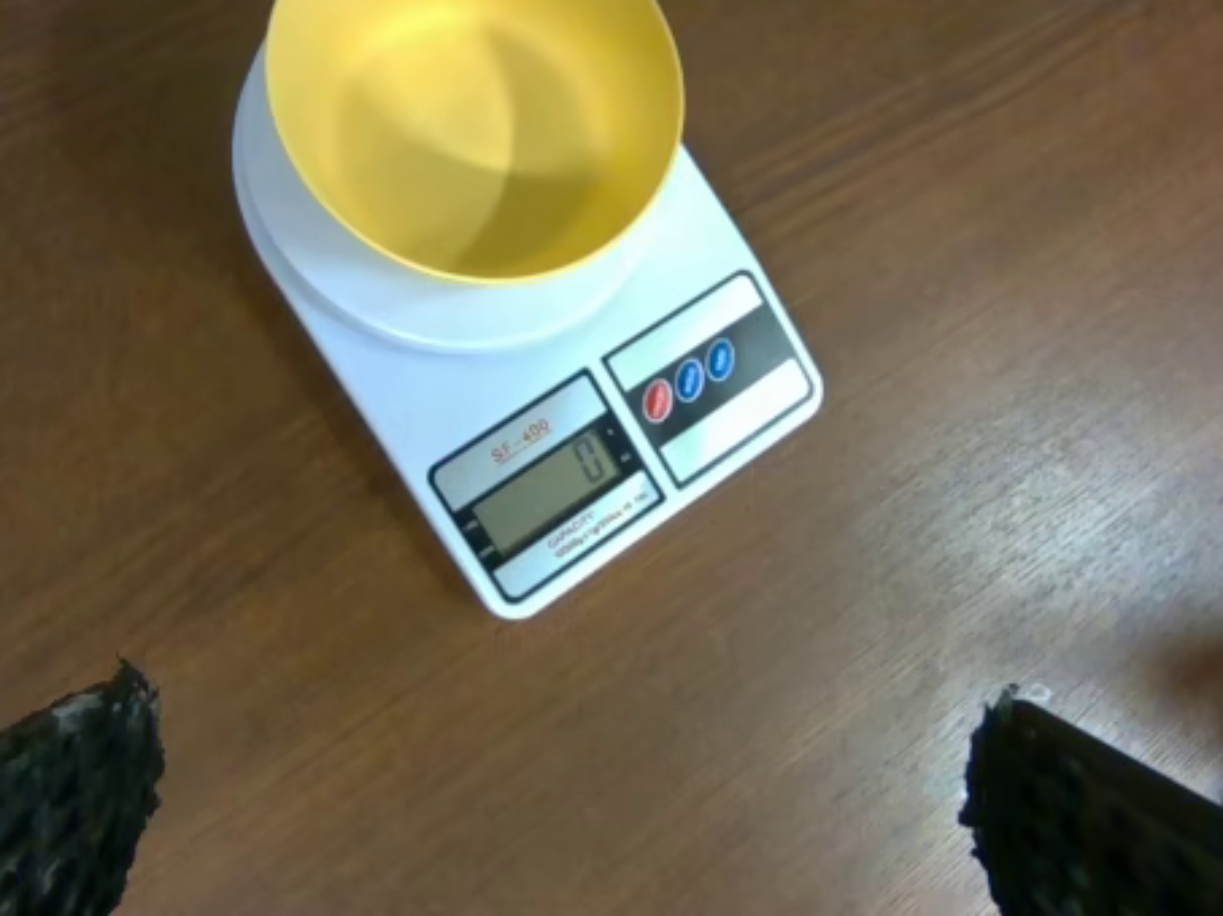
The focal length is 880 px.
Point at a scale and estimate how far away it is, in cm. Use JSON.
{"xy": [568, 398], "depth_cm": 30.9}
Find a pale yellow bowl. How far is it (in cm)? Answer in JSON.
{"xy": [479, 93], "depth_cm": 29.3}
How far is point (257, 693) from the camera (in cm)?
29.5
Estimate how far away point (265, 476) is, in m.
0.304
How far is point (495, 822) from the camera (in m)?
0.307
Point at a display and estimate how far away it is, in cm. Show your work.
Location: (573, 471)
Edge pixels: (486, 534), (607, 448)
Size in pixels = √((607 - 486)² + (534 - 448)²) = 148 px
Actual size ≈ 5.2 cm
Depth = focal length × actual size / size in pixels = 880 × 5.2 / 148 = 30.9 cm
